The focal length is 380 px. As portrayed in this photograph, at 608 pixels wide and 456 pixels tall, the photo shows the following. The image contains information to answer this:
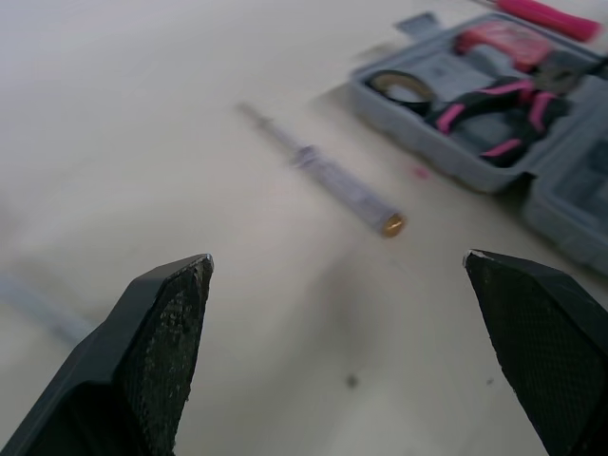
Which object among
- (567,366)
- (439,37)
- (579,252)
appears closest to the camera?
(567,366)

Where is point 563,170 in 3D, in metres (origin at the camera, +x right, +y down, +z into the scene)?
(0.137, -0.032, 0.200)

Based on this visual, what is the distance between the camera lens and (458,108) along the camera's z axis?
0.23m

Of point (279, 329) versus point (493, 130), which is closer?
point (279, 329)

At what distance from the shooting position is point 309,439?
12.3 centimetres

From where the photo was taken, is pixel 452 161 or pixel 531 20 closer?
pixel 452 161

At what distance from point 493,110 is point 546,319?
21.3cm

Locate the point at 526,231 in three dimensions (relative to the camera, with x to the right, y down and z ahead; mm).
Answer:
(114, 1, 196)

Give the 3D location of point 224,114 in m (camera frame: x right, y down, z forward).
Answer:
(-0.051, -0.070, 0.228)

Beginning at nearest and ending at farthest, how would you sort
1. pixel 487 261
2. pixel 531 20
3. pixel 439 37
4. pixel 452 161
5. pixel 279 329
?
pixel 487 261
pixel 279 329
pixel 452 161
pixel 439 37
pixel 531 20

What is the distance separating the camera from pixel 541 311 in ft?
0.24

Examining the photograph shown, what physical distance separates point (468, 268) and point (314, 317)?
67mm

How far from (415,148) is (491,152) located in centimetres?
4.1

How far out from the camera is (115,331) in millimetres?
61

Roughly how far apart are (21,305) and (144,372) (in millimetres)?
114

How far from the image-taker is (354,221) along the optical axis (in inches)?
7.37

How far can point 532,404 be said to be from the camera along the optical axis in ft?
0.24

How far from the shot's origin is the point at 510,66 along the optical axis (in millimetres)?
284

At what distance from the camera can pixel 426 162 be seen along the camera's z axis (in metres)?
0.22

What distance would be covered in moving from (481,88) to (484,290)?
0.658 feet

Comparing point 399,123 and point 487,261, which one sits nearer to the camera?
point 487,261

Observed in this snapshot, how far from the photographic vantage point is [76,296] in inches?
5.70

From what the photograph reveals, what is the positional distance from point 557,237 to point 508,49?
18.4cm
